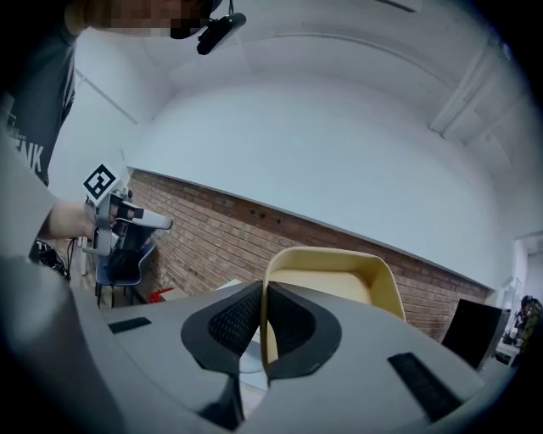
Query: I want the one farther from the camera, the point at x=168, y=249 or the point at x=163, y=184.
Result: point at x=163, y=184
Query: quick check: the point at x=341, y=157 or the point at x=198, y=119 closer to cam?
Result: point at x=341, y=157
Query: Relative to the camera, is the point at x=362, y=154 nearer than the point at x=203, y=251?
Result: yes
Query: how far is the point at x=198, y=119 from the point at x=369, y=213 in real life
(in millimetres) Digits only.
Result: 1706
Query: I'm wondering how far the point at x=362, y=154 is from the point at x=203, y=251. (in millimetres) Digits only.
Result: 1313
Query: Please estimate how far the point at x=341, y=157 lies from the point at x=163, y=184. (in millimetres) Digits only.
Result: 1693
